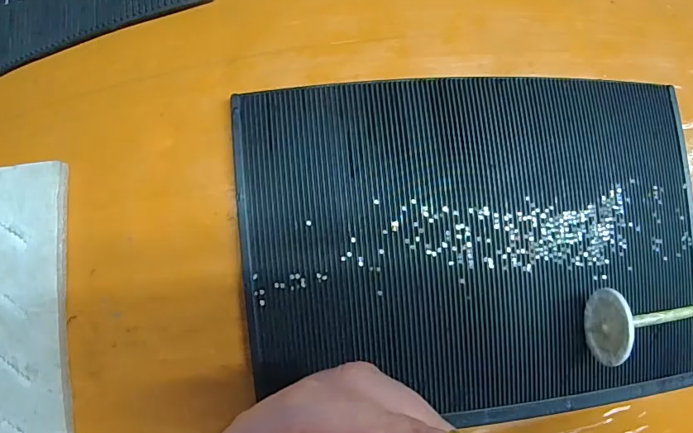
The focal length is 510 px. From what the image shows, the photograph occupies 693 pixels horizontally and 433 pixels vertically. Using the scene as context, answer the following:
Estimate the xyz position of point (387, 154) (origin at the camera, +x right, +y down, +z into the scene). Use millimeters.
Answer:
(16, -24, 196)

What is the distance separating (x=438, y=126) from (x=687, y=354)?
0.15 meters

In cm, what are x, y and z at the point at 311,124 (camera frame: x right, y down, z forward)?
(-1.3, -3.6, 19.6)

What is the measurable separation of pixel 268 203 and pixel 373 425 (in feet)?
0.33

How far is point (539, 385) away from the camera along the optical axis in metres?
0.19

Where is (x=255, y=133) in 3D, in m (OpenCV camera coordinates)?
(-0.035, -0.033, 0.195)

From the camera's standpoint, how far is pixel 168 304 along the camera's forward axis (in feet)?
0.63

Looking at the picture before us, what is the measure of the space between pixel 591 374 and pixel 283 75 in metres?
0.18

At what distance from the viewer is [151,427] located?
0.18 m

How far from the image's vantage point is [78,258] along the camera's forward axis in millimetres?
193

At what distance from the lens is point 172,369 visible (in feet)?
0.62

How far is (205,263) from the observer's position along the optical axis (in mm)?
194

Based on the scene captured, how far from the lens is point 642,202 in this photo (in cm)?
19.4

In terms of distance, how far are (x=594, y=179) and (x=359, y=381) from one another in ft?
0.43

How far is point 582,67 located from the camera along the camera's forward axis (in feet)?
0.67

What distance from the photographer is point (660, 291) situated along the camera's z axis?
0.622 ft

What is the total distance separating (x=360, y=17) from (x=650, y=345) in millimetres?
187
